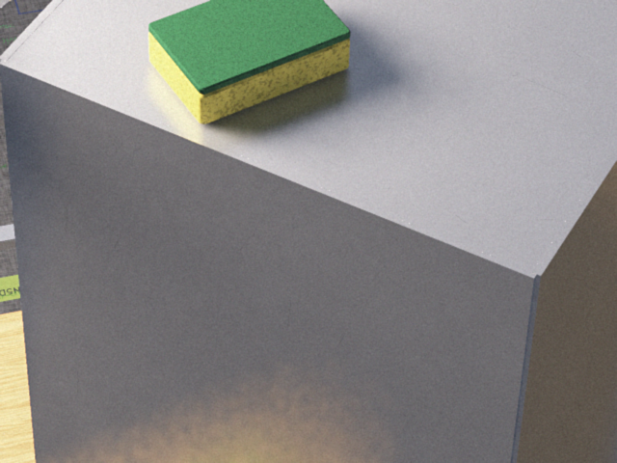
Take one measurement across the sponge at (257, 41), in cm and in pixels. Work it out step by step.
True size ≈ 11.8 cm
Endpoints: (164, 78), (332, 12)
Apparent size = √((332 - 164)² + (78 - 12)²) = 180 px
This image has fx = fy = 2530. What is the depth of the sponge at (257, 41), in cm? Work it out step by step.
Depth = focal length × true size / apparent size = 2530 × 11.8 / 180 = 165.9 cm
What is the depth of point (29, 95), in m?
1.67
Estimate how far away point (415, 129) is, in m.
1.63
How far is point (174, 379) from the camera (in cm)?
180.0
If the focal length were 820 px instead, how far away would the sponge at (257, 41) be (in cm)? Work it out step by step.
Depth = focal length × true size / apparent size = 820 × 11.8 / 180 = 53.8 cm
